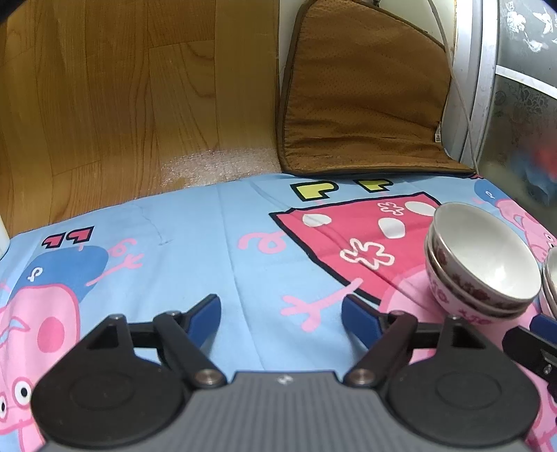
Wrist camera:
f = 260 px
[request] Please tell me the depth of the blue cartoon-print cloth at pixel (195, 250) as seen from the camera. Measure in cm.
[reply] 20.4 cm
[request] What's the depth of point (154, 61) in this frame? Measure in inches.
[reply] 9.5 in
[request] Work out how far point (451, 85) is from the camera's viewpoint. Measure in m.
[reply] 0.414 m
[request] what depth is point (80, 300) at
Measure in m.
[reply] 0.149 m
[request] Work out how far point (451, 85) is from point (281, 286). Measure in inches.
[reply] 22.9 in
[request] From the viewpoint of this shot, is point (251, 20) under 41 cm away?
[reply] Yes
